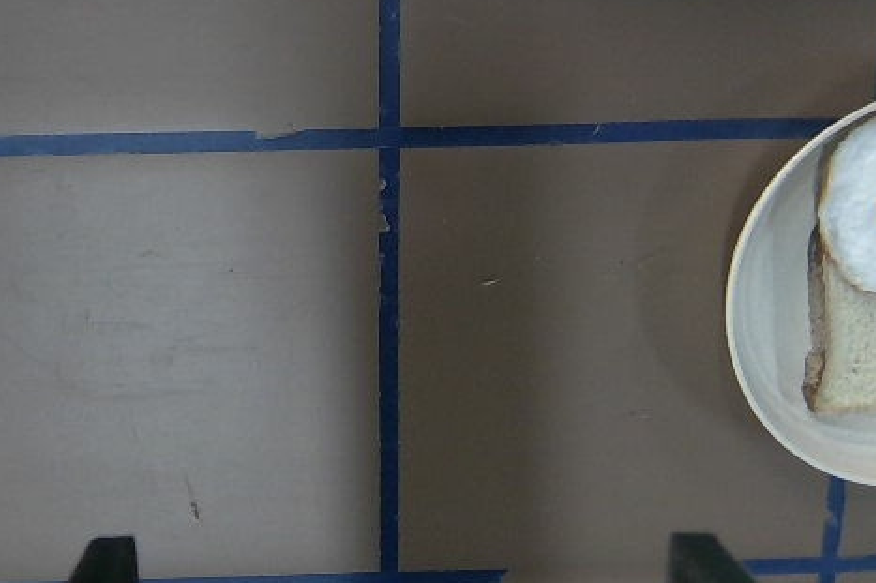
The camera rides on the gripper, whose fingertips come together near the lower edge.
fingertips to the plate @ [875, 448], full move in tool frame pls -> right by 10.6 in / down by 3.2 in / forward by 11.2 in
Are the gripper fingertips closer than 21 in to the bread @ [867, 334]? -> yep
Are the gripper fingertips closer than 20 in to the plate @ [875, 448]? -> yep
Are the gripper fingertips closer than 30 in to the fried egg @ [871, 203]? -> yep
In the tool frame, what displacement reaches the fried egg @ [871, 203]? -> right by 9.4 in / up by 1.9 in / forward by 10.0 in
